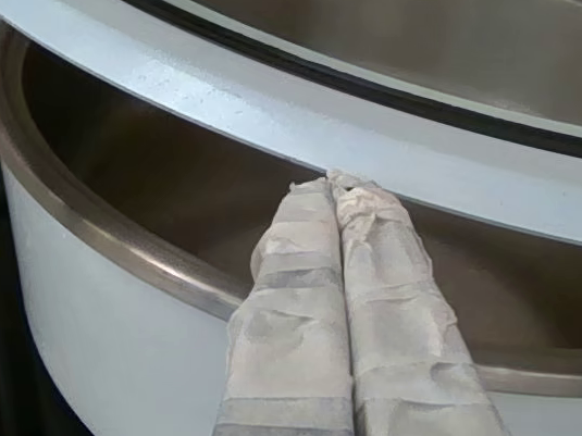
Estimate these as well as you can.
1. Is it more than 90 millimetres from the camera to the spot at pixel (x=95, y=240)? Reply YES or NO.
YES.
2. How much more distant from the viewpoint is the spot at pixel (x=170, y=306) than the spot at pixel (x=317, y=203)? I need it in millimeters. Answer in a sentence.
Relative to the spot at pixel (x=317, y=203), the spot at pixel (x=170, y=306) is further back by 50 millimetres.
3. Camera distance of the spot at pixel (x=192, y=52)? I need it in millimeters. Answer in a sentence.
The spot at pixel (x=192, y=52) sits 158 millimetres from the camera.
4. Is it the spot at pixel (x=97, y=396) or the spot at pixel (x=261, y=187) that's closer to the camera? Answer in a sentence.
In this photo, of the spot at pixel (x=97, y=396) and the spot at pixel (x=261, y=187), the one closer to the camera is the spot at pixel (x=97, y=396).
